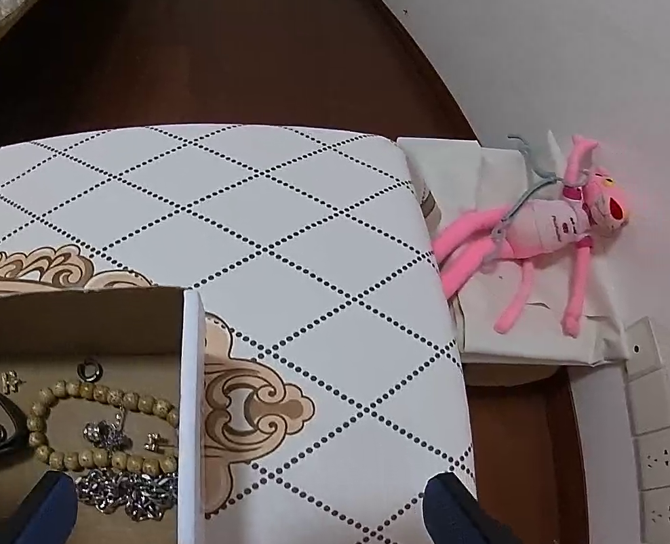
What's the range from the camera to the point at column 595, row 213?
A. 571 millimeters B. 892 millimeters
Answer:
A. 571 millimeters
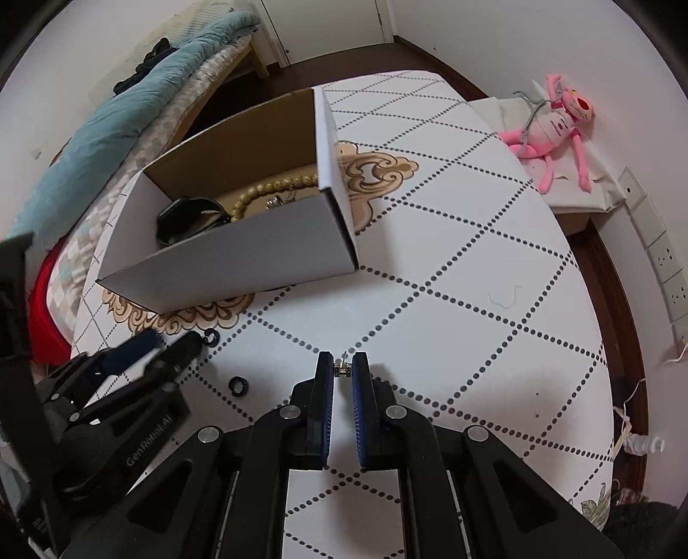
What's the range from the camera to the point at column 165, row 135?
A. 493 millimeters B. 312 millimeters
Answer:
A. 493 millimeters
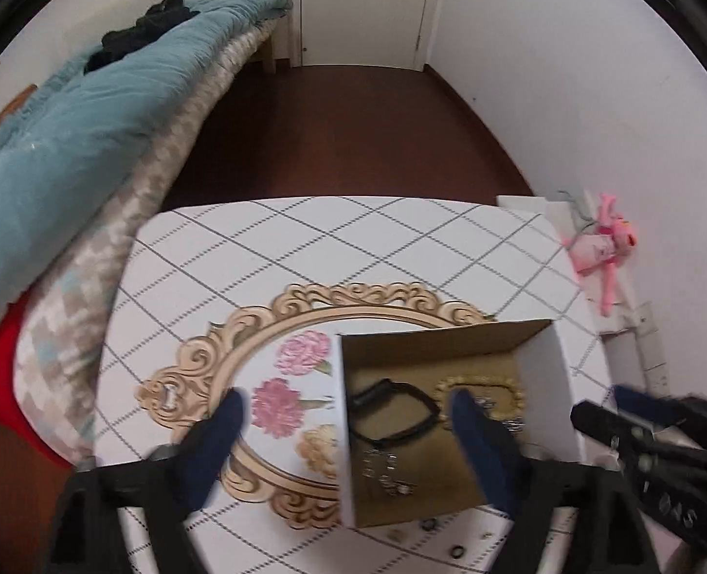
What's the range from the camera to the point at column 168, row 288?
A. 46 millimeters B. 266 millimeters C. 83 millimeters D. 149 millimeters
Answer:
B. 266 millimeters
